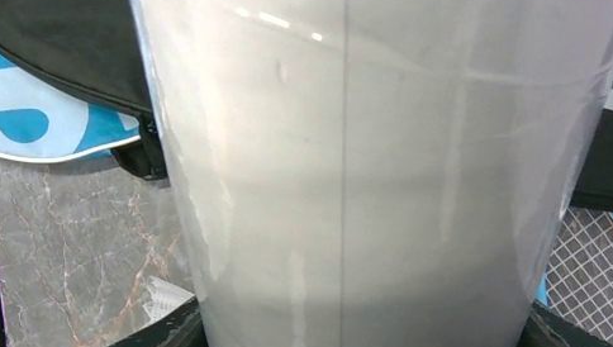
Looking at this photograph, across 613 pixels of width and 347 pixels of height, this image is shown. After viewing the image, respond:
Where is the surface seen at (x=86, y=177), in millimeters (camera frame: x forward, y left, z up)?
(367, 138, -4)

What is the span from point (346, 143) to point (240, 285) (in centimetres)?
3.1

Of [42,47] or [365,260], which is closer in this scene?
[365,260]

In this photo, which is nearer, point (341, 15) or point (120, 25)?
point (341, 15)

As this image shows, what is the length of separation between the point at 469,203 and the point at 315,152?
0.02 meters

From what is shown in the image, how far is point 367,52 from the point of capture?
0.181 ft

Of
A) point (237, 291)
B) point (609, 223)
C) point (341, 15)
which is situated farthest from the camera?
point (609, 223)

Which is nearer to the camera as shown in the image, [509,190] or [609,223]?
[509,190]

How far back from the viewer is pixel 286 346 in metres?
0.08

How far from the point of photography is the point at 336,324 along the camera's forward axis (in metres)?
0.08

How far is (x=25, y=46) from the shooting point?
13.22 inches

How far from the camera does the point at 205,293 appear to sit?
0.300 feet

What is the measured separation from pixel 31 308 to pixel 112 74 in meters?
0.15

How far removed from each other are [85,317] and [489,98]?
0.35 metres

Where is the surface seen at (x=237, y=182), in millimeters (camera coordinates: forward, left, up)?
(69, 8, -1)

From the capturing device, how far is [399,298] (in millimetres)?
73

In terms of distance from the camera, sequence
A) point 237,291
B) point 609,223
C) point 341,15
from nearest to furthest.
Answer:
point 341,15, point 237,291, point 609,223

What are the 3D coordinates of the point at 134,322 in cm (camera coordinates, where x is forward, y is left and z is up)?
(34.9, 10.6, -9.4)

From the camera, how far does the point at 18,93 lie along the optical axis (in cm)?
36.0

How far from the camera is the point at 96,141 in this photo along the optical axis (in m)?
0.35

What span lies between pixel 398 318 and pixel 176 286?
0.975ft

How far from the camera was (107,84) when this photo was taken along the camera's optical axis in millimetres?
332
